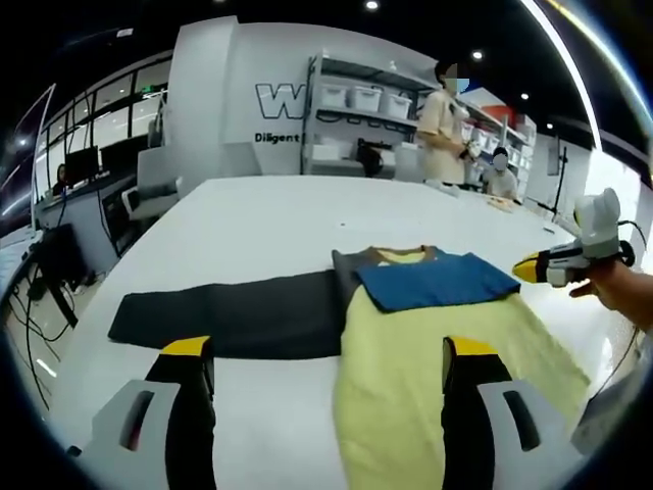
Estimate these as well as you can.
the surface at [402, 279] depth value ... 30.6 centimetres
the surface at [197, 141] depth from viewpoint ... 177.0 centimetres
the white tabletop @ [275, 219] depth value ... 48.2 centimetres
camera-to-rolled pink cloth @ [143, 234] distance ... no rolled pink cloth in view
